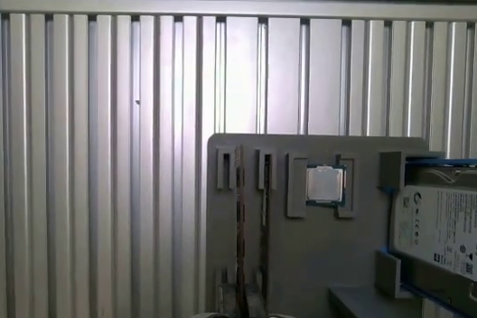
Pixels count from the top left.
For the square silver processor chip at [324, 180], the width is 3.3 cm.
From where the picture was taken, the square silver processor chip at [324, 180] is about 32.1 cm away.
